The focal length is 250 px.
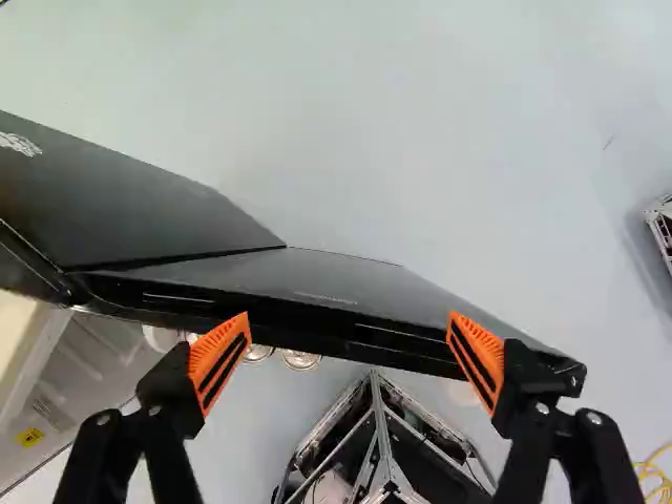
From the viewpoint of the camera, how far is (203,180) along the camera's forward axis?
100.3 centimetres

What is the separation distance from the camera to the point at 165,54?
0.963 meters

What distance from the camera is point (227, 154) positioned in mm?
989

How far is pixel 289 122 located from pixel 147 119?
575 millimetres

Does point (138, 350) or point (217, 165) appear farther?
point (217, 165)

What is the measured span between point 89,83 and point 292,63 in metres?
0.846

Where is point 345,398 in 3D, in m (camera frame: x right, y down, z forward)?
(0.001, 0.547, 1.012)

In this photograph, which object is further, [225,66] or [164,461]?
[225,66]

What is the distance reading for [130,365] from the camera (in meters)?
0.637

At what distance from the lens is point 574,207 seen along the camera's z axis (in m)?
0.976

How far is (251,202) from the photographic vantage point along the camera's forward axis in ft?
3.284

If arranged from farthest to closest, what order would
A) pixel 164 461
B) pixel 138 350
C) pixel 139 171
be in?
pixel 138 350 > pixel 139 171 > pixel 164 461

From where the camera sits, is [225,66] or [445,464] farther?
[225,66]

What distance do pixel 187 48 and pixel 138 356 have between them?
44.46 inches

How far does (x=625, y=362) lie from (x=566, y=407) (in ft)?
1.025

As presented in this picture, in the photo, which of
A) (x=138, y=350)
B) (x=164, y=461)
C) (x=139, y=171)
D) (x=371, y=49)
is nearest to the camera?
(x=164, y=461)

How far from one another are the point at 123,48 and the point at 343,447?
168.5 cm

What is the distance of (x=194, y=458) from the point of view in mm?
1088

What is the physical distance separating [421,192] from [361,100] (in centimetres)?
41.8

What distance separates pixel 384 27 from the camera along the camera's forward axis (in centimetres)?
93.3

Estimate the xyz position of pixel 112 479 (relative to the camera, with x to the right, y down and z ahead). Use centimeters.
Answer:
(-9.0, 8.4, 9.3)

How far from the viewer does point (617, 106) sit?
3.087 feet

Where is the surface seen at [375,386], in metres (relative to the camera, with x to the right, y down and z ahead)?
(0.099, 0.412, 0.834)
